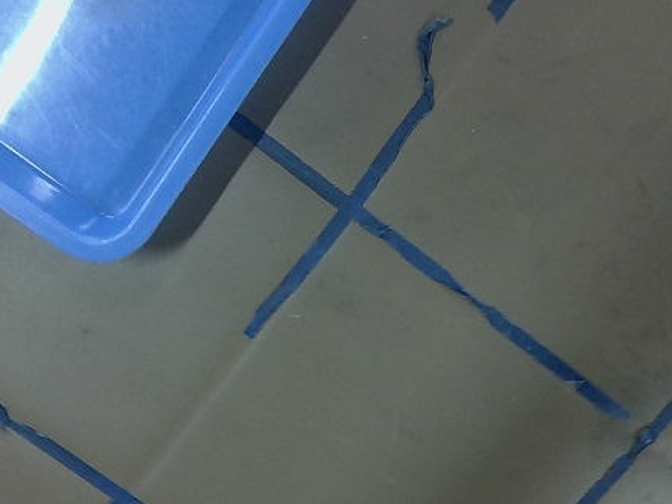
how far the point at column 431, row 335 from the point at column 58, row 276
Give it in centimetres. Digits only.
23.0
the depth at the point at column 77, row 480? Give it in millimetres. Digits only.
481
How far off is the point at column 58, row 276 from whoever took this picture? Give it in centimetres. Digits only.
46.2
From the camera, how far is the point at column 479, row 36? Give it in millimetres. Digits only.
426
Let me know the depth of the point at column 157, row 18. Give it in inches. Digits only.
17.2
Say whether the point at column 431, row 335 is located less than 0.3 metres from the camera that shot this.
No.
